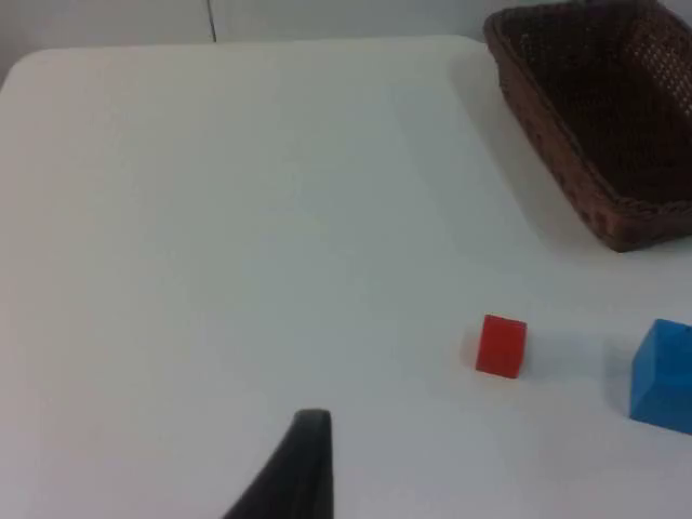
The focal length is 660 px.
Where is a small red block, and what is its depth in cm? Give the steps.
Location: (503, 337)
Edges: (496, 374), (507, 319)
Apparent size = sqrt((507 - 496)**2 + (374 - 319)**2) = 56 px
Real size ~ 3.9 cm
Depth = focal length * real size / apparent size = 660 * 3.9 / 56 = 46.0 cm
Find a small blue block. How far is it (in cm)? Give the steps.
Location: (662, 364)
Edges: (661, 320), (661, 426)
Apparent size = 426 - 320 = 106 px
Real size ~ 6.8 cm
Depth = focal length * real size / apparent size = 660 * 6.8 / 106 = 42.3 cm
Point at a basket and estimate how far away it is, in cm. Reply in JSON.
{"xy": [597, 72], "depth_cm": 68.0}
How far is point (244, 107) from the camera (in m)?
0.659
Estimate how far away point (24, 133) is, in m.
0.629
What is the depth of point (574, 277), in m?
0.518
